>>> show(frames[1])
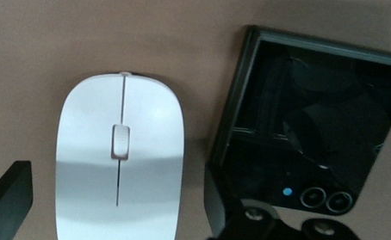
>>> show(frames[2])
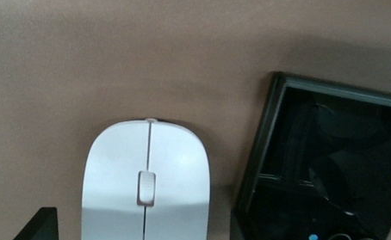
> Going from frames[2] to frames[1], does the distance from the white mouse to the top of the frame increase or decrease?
Decrease
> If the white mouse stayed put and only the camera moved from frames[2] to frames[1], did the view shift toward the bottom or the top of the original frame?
The bottom
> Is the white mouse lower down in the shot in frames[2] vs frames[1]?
Yes
